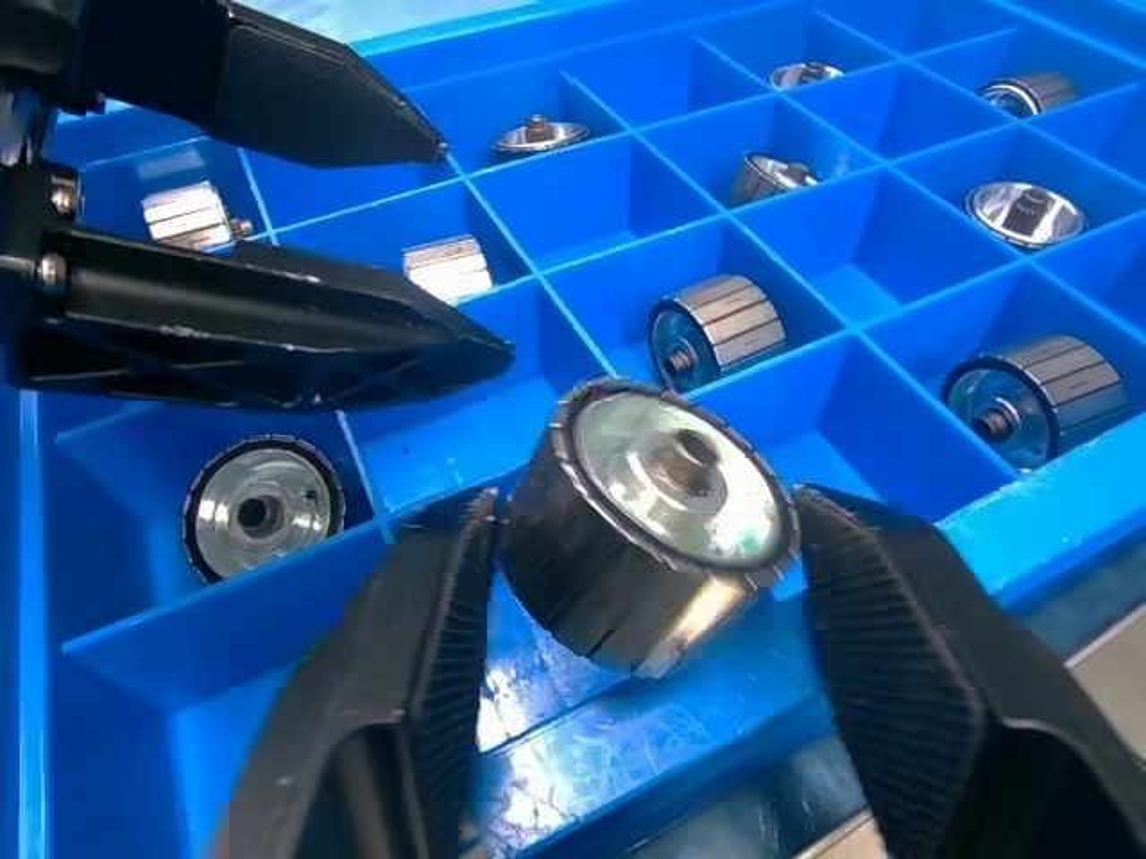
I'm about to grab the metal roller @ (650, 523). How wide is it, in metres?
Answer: About 0.039 m, judging by the image.
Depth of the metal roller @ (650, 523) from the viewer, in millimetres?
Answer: I'd estimate 84 mm.
